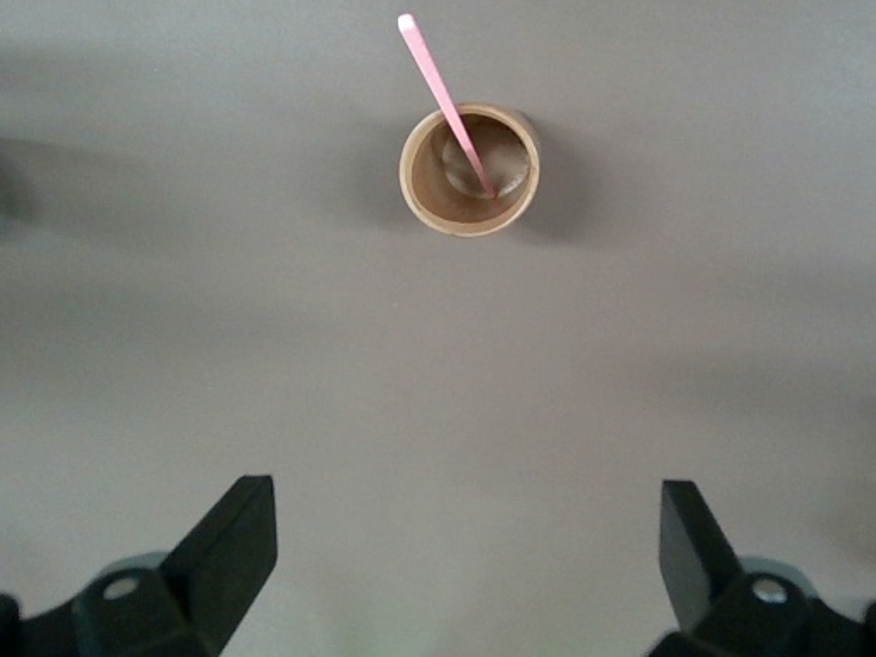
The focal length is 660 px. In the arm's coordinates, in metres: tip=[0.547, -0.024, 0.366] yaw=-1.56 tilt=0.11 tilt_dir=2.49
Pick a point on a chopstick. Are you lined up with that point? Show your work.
Chopstick: at (444, 109)
Going straight down, the gripper lands at: (531, 238)
Gap right in the picture ≈ -0.043 m
Gap up in the picture ≈ 0.098 m
Picture right, in the arm's axes = (cos(yaw), sin(yaw)) = (cos(-1.56), sin(-1.56)) = (0.011, -1.000)
Picture up, in the arm's axes = (-sin(yaw), cos(yaw)) = (1.000, 0.011)
Move = gap right * picture right + gap up * picture up = -0.043 * (0.011, -1.000) + 0.098 * (1.000, 0.011) = (0.098, 0.044) m
Goal = tip + move = (0.547, -0.024) + (0.098, 0.044) = (0.645, 0.020) m
Distance to move = sqrt(0.098^2 + 0.044^2) = 0.107 m
Lined up (within 0.02 m)? 0.107 >= 0.02, so no
